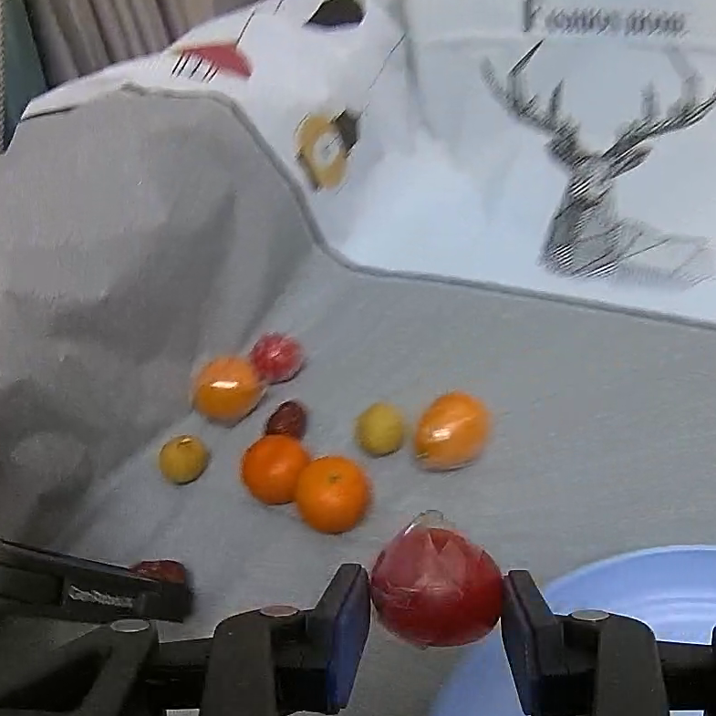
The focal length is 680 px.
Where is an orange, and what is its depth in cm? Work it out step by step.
Pixel: (333, 494)
Edges: (321, 531), (345, 458)
Apparent size = √((345 − 321)² + (531 − 458)²) = 77 px
Real size ≈ 3.7 cm
Distance = focal length × real size ÷ apparent size = 680 × 3.7 ÷ 77 = 32.7 cm
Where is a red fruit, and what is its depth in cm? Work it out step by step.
Pixel: (434, 585)
Edges: (385, 549), (488, 631)
Apparent size = √((488 − 385)² + (631 − 549)²) = 132 px
Real size ≈ 2.8 cm
Distance = focal length × real size ÷ apparent size = 680 × 2.8 ÷ 132 = 14.4 cm
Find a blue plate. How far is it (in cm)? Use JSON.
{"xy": [682, 593], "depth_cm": 26.8}
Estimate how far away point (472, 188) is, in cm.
52.6
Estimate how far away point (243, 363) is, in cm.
40.4
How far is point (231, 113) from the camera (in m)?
0.41
